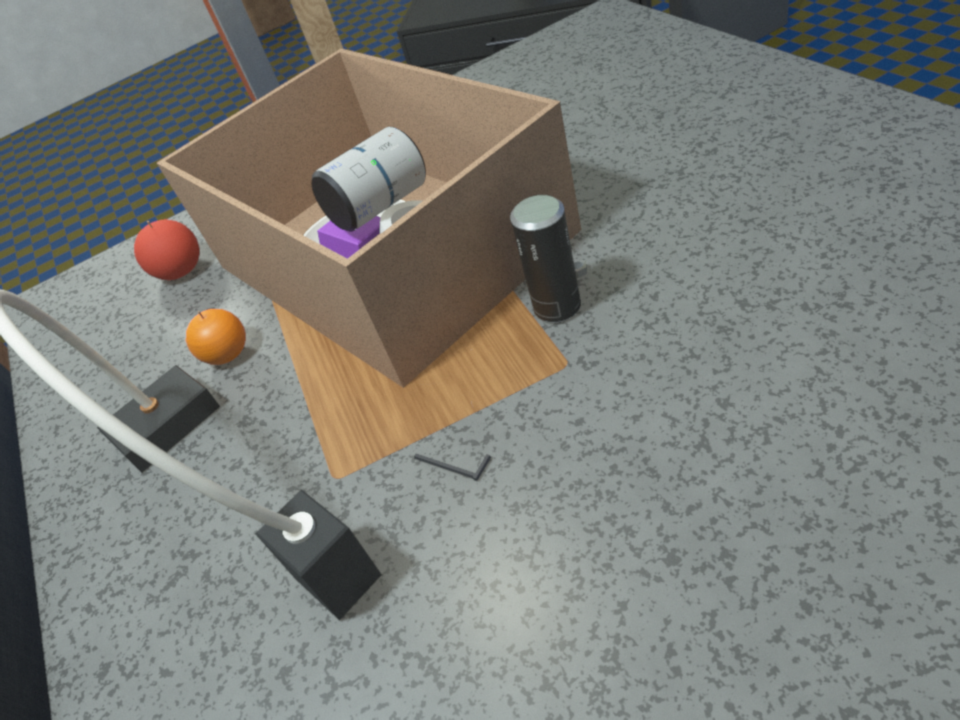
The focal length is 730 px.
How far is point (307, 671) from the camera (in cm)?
58.8
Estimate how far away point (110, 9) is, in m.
3.369
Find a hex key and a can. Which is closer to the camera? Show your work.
Hex key: at (455, 468), depth ≈ 68.4 cm
Can: at (369, 179), depth ≈ 77.4 cm
Depths: 68.4 < 77.4
Closer: hex key
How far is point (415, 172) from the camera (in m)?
0.808
